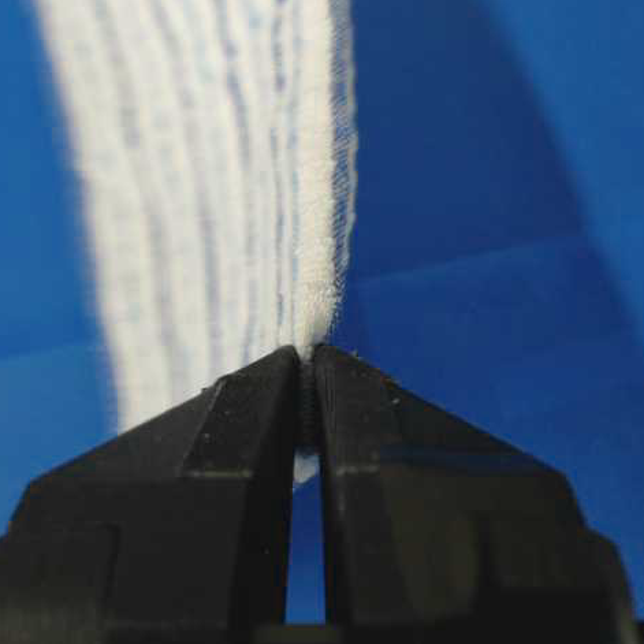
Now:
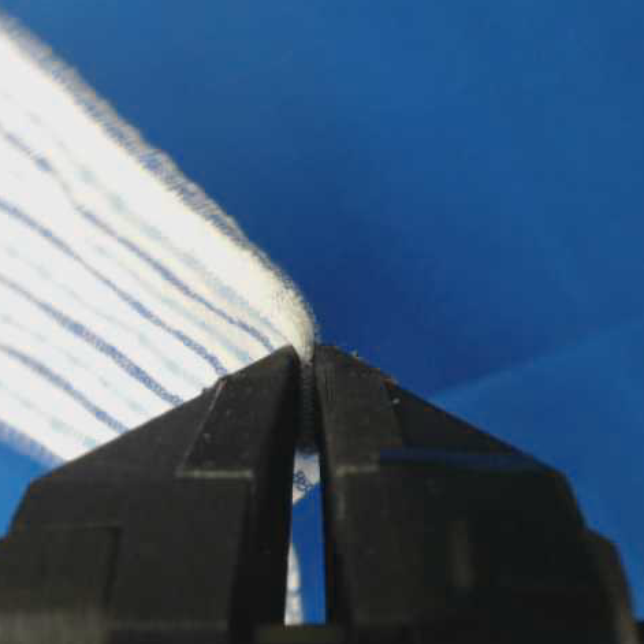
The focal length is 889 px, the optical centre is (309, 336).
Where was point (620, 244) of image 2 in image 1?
out of view
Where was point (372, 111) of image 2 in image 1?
out of view
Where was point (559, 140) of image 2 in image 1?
out of view
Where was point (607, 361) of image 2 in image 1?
out of view
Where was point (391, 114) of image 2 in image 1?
out of view
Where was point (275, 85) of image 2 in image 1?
out of view
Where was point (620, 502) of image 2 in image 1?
out of view
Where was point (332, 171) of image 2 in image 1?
out of view
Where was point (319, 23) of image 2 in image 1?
out of view
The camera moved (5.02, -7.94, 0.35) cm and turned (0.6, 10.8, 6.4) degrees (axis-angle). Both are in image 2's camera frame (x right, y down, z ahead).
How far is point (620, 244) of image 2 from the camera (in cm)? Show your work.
Same point in image 1: out of view, so can't triangulate
Estimated depth ≈ 33.5 cm
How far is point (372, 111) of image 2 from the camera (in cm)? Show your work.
Same point in image 1: out of view, so can't triangulate
Estimated depth ≈ 35.8 cm
